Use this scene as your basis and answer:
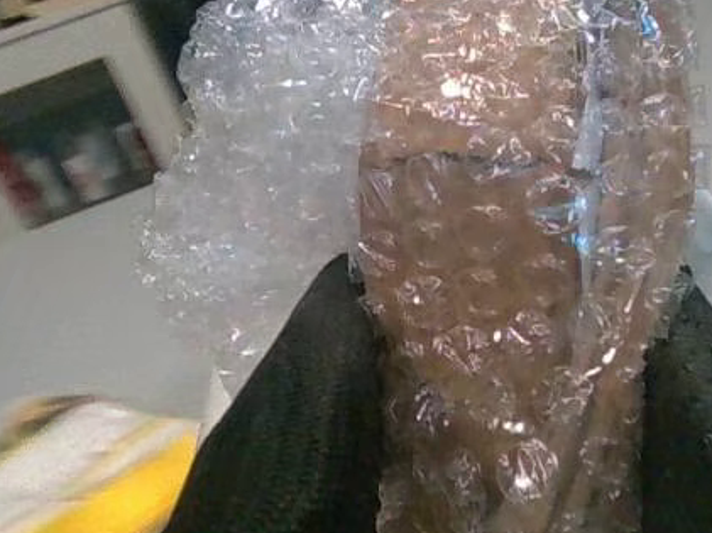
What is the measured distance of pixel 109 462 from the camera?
24.4cm

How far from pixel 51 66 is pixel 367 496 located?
3.517 feet

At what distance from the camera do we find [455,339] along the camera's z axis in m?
0.076

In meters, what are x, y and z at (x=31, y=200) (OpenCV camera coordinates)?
(-0.496, -0.103, 1.111)

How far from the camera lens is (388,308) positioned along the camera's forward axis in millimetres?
81

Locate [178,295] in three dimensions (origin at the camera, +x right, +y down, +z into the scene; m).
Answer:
(-0.031, 0.005, 0.128)

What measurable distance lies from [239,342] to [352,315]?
0.156 ft

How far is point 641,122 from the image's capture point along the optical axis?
0.074m

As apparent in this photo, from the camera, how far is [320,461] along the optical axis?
6.4 centimetres

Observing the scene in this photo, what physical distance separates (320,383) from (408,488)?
2.2 cm

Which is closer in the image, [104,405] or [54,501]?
[54,501]

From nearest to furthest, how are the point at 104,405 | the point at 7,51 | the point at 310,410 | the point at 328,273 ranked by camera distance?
the point at 310,410
the point at 328,273
the point at 104,405
the point at 7,51

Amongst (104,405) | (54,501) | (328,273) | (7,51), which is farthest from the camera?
(7,51)

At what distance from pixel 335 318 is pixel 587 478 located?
0.032 meters

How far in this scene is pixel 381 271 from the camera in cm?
8.1

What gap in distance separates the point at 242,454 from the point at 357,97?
51 mm

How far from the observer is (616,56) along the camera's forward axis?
7.6 cm

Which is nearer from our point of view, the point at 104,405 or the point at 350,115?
the point at 350,115

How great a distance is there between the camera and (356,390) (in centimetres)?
7.0

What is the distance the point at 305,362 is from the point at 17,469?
0.762 feet

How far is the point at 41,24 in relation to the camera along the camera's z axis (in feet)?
3.219

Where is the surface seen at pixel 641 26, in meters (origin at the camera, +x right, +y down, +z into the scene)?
(0.034, -0.028, 0.077)

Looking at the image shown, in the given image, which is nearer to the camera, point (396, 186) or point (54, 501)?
point (396, 186)
